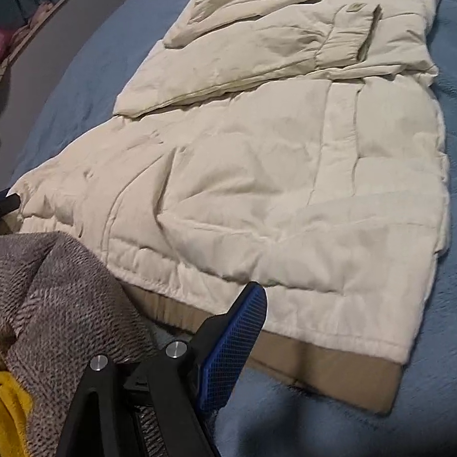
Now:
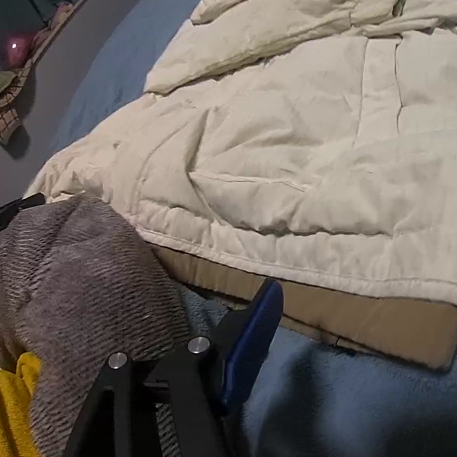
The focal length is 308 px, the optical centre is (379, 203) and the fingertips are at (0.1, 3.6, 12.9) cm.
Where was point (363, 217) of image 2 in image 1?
[316, 277]
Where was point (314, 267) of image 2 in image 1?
[273, 316]
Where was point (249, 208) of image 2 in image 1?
[213, 257]
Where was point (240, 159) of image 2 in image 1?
[205, 206]
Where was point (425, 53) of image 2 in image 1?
[385, 102]
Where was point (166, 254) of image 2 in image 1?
[136, 293]
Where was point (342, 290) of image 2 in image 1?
[298, 339]
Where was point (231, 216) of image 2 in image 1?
[197, 261]
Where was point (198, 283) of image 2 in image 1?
[167, 321]
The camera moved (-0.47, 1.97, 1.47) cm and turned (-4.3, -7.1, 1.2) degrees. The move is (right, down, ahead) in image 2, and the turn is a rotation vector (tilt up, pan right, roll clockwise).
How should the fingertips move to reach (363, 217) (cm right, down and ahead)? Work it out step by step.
Match in image 1: (316, 277)
Lens distortion: small
Without the rotation = (316, 277) rotated by (4.3, 7.1, -1.2) degrees = (357, 253)
Disparity in y = 253 - 217 = 36 px
Pixels from centre = 253 - 203 = 50 px
Depth = (focal length * move down - pixels from centre * move ahead) / disparity = (308 * 1.97 - 50 * 1.47) / 36 = (606.76 - 73.5) / 36 = 533.26 / 36 = 14.8 cm
Right of the camera = (x - centre x) * depth / focal length = (363 - 379) * 14.8 / 308 = -0.8 cm
Down from the camera = (y - centre y) * depth / focal length = (217 - 203) * 14.8 / 308 = 0.7 cm
From the fingertips = (right, down, depth) - fingertips = (-0.8, 0.7, 14.8) - (0.1, 3.6, 12.9) = (-0.9, -2.9, 1.9) cm
If I closed now, would that point be between the fingertips? no
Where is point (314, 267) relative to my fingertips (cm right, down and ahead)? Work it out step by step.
Match in image 1: (273, 316)
Lens distortion: too large to triangulate
Depth: about 15.1 cm
Right of the camera = (x - centre x) * depth / focal length = (314 - 379) * 15.1 / 308 = -3.2 cm
Down from the camera = (y - centre y) * depth / focal length = (267 - 203) * 15.1 / 308 = 3.1 cm
From the fingertips = (right, down, depth) - fingertips = (-3.2, 3.1, 15.1) - (0.1, 3.6, 12.9) = (-3.3, -0.5, 2.2) cm
If I closed now, would that point be between the fingertips? no
